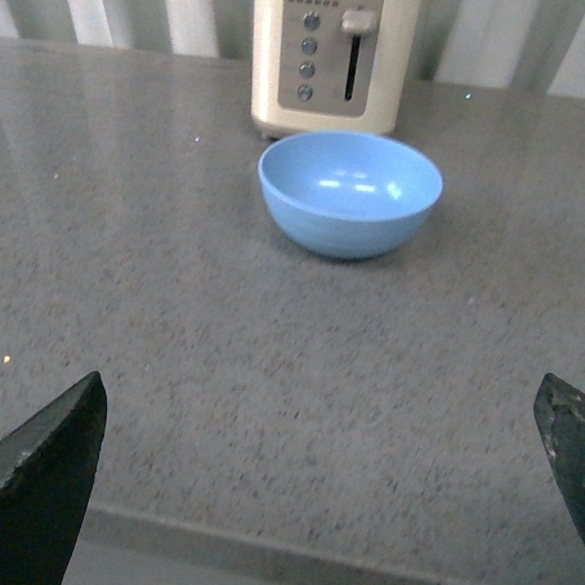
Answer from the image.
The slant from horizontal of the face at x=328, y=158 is 71 deg.
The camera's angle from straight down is 50 deg.
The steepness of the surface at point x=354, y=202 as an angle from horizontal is 29 deg.
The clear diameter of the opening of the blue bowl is 13 centimeters.
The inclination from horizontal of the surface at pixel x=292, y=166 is 68 deg.
